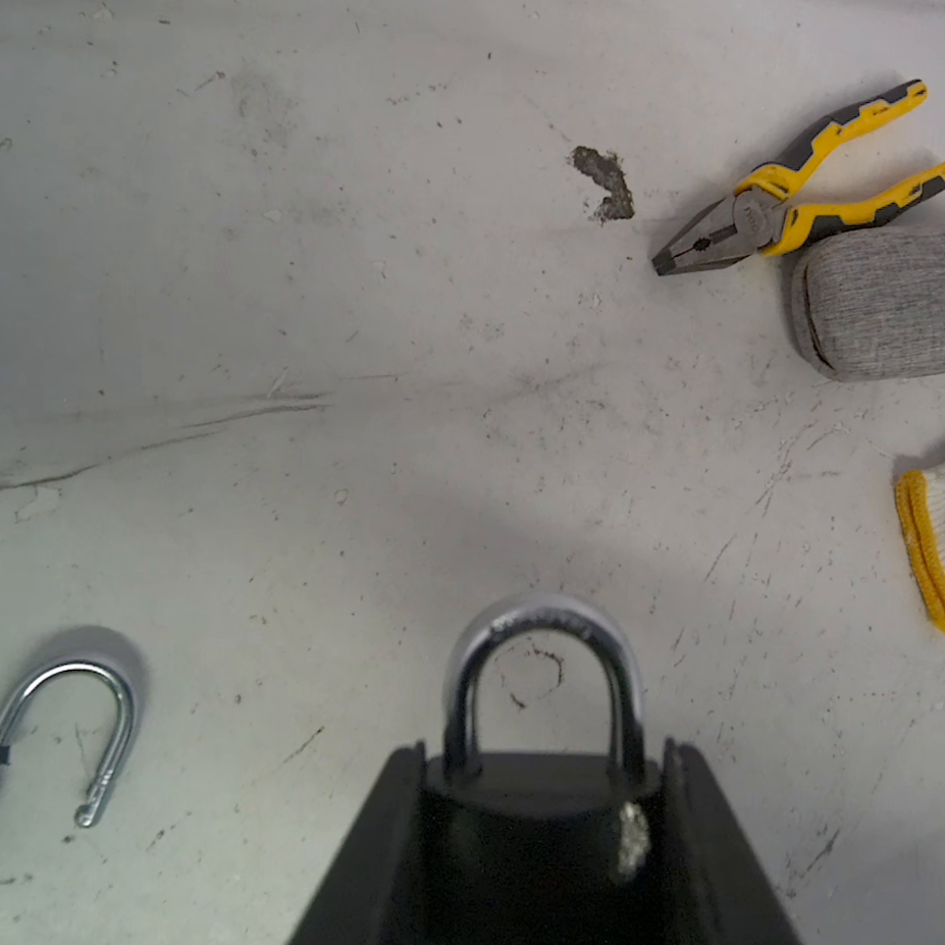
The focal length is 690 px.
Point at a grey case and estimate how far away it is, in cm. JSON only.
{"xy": [908, 298], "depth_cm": 27.5}
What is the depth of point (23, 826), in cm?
17.3
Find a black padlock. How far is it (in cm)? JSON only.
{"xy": [541, 829], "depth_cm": 8.2}
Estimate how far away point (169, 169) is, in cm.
20.3
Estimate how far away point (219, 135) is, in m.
0.210
